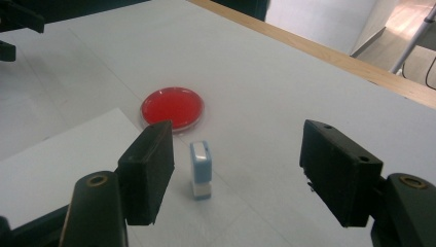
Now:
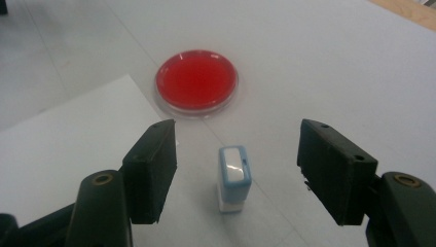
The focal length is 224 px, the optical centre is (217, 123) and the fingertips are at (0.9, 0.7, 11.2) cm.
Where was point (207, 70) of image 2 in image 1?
[180, 100]
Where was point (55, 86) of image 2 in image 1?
[55, 120]
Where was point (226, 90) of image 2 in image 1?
[195, 114]
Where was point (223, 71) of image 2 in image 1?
[193, 101]
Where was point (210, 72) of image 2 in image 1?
[183, 102]
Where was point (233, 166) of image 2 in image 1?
[200, 156]
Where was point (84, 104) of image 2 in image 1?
[82, 131]
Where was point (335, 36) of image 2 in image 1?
[276, 73]
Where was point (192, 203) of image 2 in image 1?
[173, 193]
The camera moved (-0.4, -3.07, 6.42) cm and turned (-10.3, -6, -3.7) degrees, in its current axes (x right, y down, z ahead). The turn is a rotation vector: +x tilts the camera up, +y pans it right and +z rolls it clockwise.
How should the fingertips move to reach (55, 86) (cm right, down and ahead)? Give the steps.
Match in image 1: (55, 120)
Lens distortion: small
Corrected for the turn = (55, 120) rotated by (10.3, 6, 3.7) degrees = (87, 71)
Parallax in x = 87 - 55 = 32 px
Pixels from centre = 87 - 217 = -130 px
Depth = (focal length * move right - pixels from centre * move ahead) / parallax = (224 * (-0.4) - (-130) * 6.42) / 32 = (-89.6 - (-834.6)) / 32 = 745 / 32 = 23.3 cm
Right of the camera ≈ -17.1 cm
Down from the camera ≈ -3.8 cm
From the fingertips = (right, down, depth) - fingertips = (-17.1, -3.8, 23.3) - (0.9, 0.7, 11.2) = (-18.0, -4.5, 12.1) cm
Is that point where the fingertips would close? no
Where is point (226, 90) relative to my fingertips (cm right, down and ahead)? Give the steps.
Match in image 1: (195, 114)
Lens distortion: small, but there's too little parallax to triangulate reliably
Depth by eye ≈ 20.3 cm
Right of the camera = (x - centre x) * depth / focal length = (226 - 217) * 20.3 / 224 = 0.8 cm
Down from the camera = (y - centre y) * depth / focal length = (90 - 123) * 20.3 / 224 = -3.0 cm
From the fingertips = (right, down, depth) - fingertips = (0.8, -3.0, 20.3) - (0.9, 0.7, 11.2) = (-0.1, -3.7, 9.1) cm
Is that point where the fingertips would close? no
